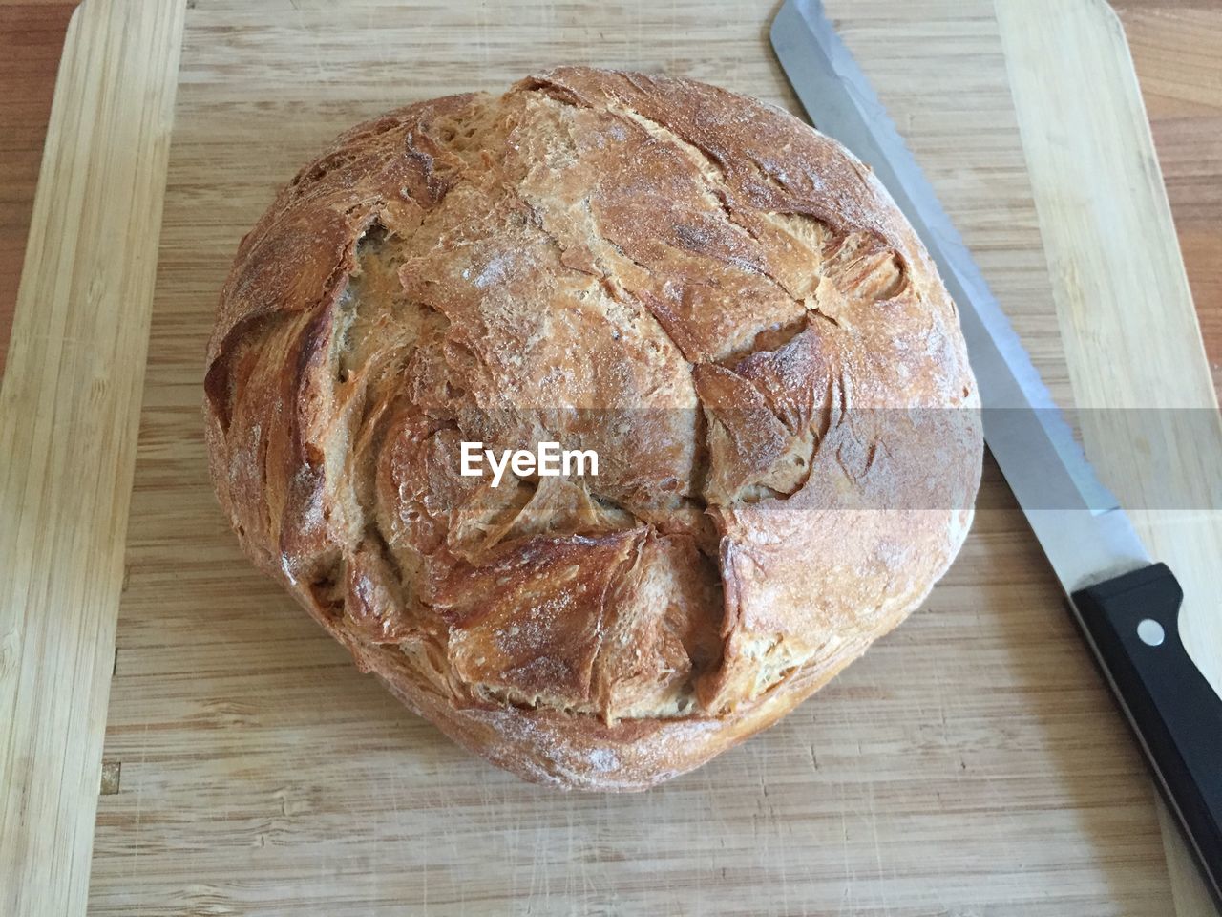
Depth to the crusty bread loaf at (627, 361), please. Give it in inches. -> 14.2 inches
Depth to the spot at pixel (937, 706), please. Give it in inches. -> 17.8 inches
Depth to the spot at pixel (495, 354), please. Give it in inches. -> 14.1 inches
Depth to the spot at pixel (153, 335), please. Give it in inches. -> 18.8 inches
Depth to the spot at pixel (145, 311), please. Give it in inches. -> 18.8 inches
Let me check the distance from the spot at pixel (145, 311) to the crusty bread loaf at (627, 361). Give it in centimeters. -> 21.7 centimeters
